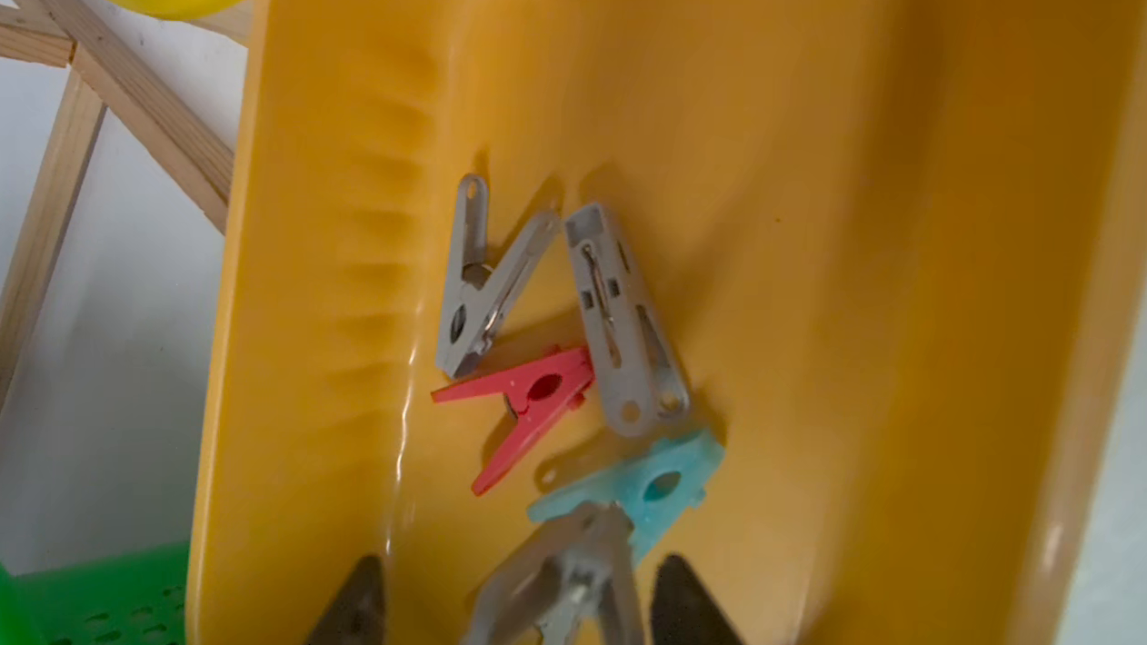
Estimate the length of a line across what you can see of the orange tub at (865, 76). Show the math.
Physical size ≈ 16.4 cm
Opposite edges: (234, 181), (1143, 292)
Apparent size = √((1143 - 234)² + (292 - 181)²) = 916 px
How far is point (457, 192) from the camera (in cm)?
19.3
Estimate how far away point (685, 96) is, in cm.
16.0
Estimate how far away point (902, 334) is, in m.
0.134
